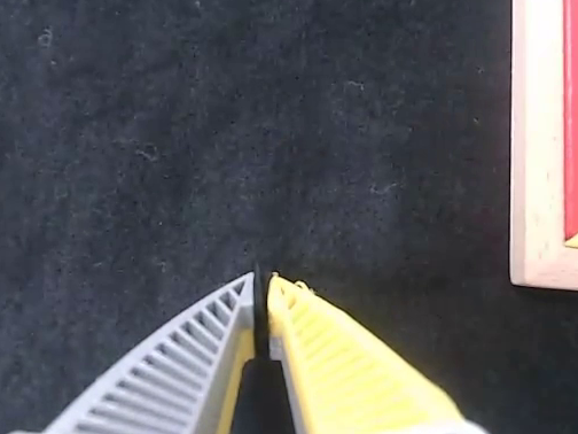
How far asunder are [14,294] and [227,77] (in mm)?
81

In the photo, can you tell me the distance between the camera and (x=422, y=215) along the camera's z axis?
0.453 ft

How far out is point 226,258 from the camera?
138 millimetres

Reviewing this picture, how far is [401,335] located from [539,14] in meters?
0.091

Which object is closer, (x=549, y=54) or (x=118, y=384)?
(x=118, y=384)

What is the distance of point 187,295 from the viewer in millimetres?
138

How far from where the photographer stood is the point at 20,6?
0.145 metres

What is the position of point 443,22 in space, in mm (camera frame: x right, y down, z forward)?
(42, -53, 142)

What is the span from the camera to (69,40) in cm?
14.4

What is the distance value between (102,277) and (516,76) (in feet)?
0.399

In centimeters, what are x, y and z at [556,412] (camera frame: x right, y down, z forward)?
(6.7, 4.9, 13.4)

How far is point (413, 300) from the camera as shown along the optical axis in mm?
137

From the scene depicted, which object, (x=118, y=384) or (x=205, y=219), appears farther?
(x=205, y=219)

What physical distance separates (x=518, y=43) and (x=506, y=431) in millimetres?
100

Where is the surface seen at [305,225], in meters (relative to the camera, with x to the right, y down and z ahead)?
(0.004, 0.002, 0.139)

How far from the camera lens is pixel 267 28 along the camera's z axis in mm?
143

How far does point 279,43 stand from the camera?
143mm

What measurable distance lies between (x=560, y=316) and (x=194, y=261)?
0.096m

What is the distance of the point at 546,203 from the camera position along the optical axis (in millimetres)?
132

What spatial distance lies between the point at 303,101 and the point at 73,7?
0.229 feet
